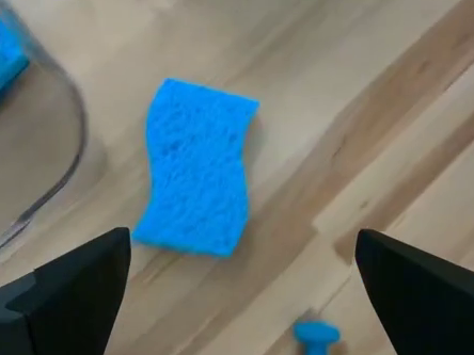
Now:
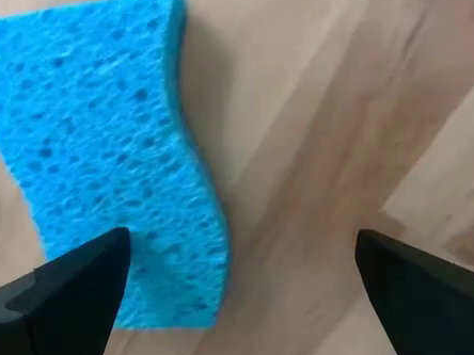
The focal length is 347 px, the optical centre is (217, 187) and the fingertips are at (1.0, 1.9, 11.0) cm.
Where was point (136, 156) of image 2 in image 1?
[220, 163]
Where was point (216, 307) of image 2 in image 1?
[234, 245]
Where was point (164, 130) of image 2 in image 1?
[237, 157]
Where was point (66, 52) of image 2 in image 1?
[204, 107]
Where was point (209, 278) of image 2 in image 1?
[236, 230]
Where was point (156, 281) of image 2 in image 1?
[209, 225]
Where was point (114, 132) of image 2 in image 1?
[214, 150]
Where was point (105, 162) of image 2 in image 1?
[204, 161]
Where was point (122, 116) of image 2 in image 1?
[220, 144]
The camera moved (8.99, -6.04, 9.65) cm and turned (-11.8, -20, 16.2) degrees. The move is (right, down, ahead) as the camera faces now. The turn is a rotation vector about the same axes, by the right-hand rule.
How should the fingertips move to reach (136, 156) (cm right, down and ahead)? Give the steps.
Match in image 1: (220, 163)
Lens distortion: small
With the camera's turn undone = (220, 163) rotated by (11.8, 20, -16.2) degrees = (329, 67)
Disparity in x = 329 - 136 = 193 px
Pixels from centre = 329 - 217 = 112 px
Depth = (focal length × move right - pixels from centre × move ahead) / disparity = (347 × 8.99 - 112 × 9.65) / 193 = (3119.53 - 1080.8) / 193 = 2038.73 / 193 = 10.6 cm
Right of the camera = (x - centre x) × depth / focal length = (136 - 217) × 10.6 / 347 = -2.5 cm
Down from the camera = (y - centre y) × depth / focal length = (156 - 187) × 10.6 / 347 = -0.9 cm
From the fingertips = (right, down, depth) - fingertips = (-2.5, -0.9, 10.6) - (1.0, 1.9, 11.0) = (-3.5, -2.8, -0.4) cm
If I closed now, would that point be between the fingertips? no
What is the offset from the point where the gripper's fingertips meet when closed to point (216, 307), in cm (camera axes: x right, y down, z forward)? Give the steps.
Match in image 1: (234, 245)
Lens distortion: small
With the camera's turn undone = (234, 245) rotated by (11.8, 20, -16.2) degrees = (367, 149)
Disparity in y = 149 - 307 = -158 px
Pixels from centre = 149 - 187 = -38 px
Depth = (focal length × move down - pixels from centre × move ahead) / disparity = (347 × (-6.04) - (-38) × 9.65) / (-158) = (-2095.88 - (-366.7)) / (-158) = -1729.18 / (-158) = 10.9 cm
Right of the camera = (x - centre x) × depth / focal length = (216 - 217) × 10.9 / 347 = 0.0 cm
Down from the camera = (y - centre y) × depth / focal length = (307 - 187) × 10.9 / 347 = 3.8 cm
From the fingertips = (right, down, depth) - fingertips = (0.0, 3.8, 10.9) - (1.0, 1.9, 11.0) = (-1.0, 1.9, -0.1) cm
If I closed now, would that point be between the fingertips? maybe
